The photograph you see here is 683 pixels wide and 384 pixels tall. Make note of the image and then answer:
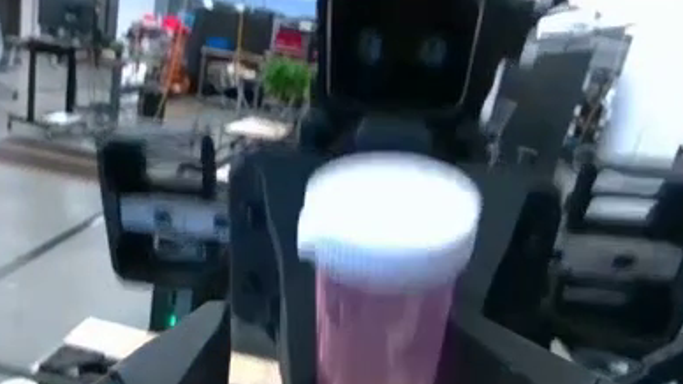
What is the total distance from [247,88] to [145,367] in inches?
217.06

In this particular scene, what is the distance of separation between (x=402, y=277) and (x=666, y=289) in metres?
0.155

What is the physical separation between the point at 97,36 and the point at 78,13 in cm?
24.7

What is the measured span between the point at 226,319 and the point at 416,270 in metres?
0.035

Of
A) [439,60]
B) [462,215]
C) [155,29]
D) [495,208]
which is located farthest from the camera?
[155,29]

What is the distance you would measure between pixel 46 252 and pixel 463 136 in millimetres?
3235

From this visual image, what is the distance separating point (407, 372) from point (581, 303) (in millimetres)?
123

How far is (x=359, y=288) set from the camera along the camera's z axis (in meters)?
0.085

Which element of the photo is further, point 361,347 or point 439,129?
point 439,129

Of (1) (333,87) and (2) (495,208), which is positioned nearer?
(2) (495,208)

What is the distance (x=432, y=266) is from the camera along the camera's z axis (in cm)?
8.2

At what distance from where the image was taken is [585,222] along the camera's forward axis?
0.644 ft

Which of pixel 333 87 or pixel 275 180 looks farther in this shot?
pixel 333 87

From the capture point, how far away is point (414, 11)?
187 mm

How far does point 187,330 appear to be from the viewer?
0.088 metres

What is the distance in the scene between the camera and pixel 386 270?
0.269 ft

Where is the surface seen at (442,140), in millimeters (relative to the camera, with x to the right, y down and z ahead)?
(34, -17, 201)

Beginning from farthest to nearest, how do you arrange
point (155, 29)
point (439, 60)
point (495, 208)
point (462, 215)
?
1. point (155, 29)
2. point (439, 60)
3. point (495, 208)
4. point (462, 215)

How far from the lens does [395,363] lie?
9.2 cm

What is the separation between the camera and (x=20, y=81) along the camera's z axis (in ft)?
17.553

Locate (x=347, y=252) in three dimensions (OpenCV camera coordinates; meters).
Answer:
(0.001, 0.009, 0.083)

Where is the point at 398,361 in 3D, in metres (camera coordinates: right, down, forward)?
(0.009, 0.028, 0.092)

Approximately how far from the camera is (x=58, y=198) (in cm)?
382.2
